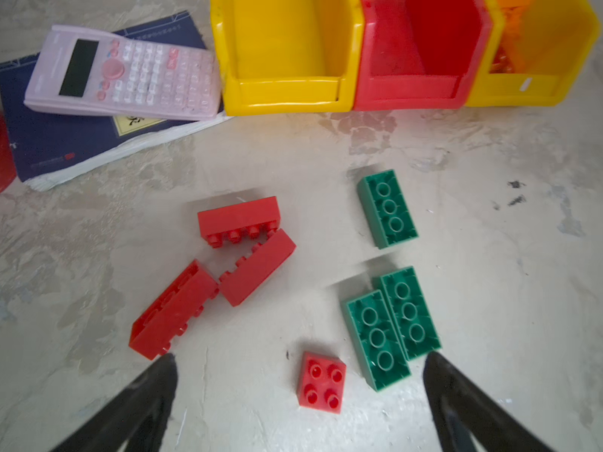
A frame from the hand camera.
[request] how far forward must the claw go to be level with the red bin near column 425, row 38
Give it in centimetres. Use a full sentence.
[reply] Moving straight along its axis, the tool tip reaches the level of the red bin near column 425, row 38 after 28.6 centimeters.
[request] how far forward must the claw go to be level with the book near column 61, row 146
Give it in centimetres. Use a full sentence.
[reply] Moving straight along its axis, the tool tip reaches the level of the book near column 61, row 146 after 15.8 centimeters.
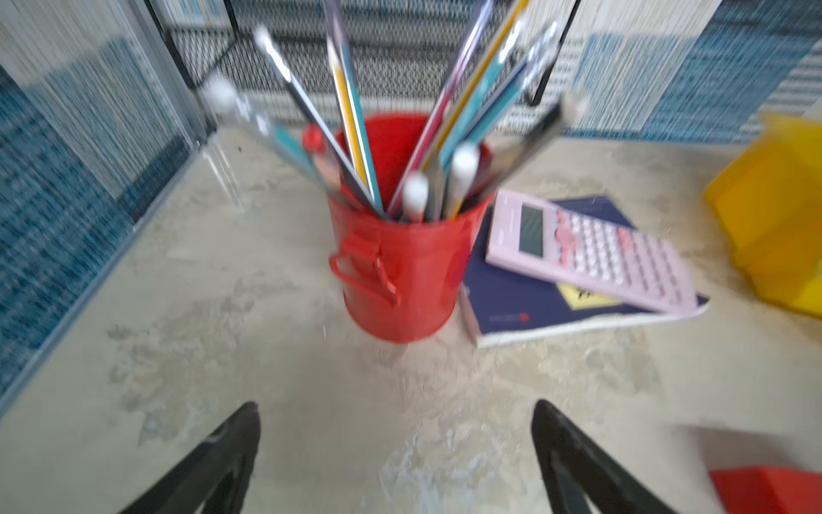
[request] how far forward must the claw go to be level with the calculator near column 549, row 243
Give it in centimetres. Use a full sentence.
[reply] Moving straight along its axis, the tool tip reaches the level of the calculator near column 549, row 243 after 14.9 centimeters.
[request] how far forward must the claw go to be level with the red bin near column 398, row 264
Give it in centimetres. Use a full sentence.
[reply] Moving straight along its axis, the tool tip reaches the level of the red bin near column 398, row 264 after 6.0 centimeters.
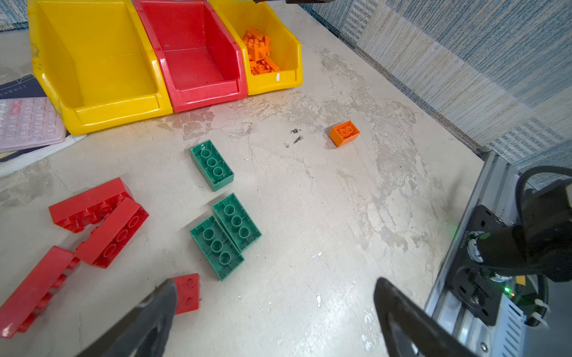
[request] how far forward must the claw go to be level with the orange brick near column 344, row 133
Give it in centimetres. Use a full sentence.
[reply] Moving straight along its axis, the tool tip reaches the level of the orange brick near column 344, row 133 after 30.0 centimeters.
